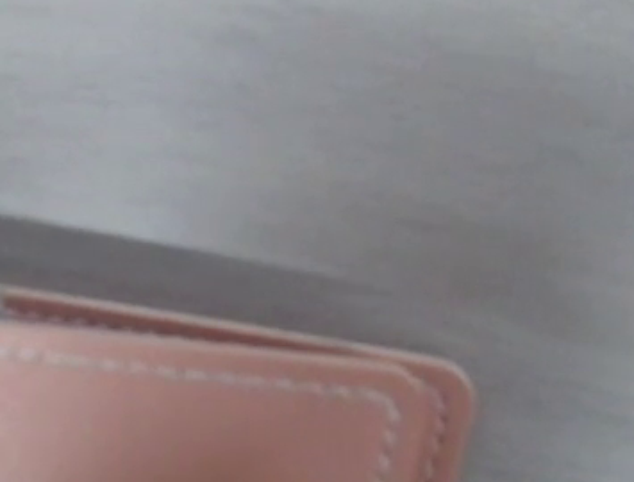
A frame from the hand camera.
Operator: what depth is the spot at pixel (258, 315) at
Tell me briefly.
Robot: The depth is 0.087 metres.
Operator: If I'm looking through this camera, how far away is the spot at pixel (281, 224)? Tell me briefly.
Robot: Somewhere near 0.085 metres.
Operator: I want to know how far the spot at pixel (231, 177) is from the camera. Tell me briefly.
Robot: About 0.085 metres.
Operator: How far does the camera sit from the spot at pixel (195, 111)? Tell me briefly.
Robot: 0.084 metres.
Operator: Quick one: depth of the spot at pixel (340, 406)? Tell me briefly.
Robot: 0.078 metres, roughly.
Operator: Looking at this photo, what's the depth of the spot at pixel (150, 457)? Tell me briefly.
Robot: I'd say 0.076 metres.
